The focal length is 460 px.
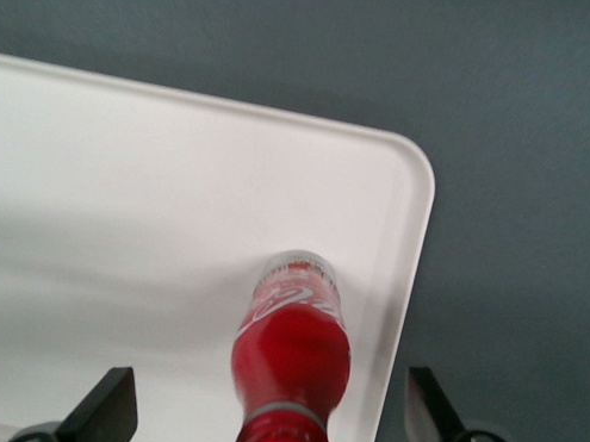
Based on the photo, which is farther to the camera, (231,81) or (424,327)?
(424,327)

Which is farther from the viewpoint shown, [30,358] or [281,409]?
[30,358]

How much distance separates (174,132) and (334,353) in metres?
0.18

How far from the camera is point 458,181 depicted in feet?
1.00

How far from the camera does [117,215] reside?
1.002ft

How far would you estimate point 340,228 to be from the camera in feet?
1.00

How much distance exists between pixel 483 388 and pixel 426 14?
25.8 centimetres

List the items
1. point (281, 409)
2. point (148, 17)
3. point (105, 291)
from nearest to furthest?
point (281, 409)
point (148, 17)
point (105, 291)

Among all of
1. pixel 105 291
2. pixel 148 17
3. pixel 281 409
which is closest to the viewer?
pixel 281 409

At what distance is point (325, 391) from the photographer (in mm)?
170

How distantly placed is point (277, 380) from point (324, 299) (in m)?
0.07

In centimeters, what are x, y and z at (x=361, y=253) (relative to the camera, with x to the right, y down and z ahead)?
(4.5, 2.1, 30.8)

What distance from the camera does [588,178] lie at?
0.30 metres

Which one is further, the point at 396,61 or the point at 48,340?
the point at 48,340

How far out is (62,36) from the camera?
11.46 inches

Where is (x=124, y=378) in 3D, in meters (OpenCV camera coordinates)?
(-0.051, 0.047, 0.136)

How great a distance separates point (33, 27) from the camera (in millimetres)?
290

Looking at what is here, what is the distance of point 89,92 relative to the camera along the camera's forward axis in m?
0.29

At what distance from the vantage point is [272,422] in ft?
0.45

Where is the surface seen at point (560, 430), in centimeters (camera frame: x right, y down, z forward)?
(19.1, 15.1, 32.8)

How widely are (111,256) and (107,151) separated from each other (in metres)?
0.07

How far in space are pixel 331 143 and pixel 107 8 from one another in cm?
16.6

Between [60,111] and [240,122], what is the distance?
0.385 ft
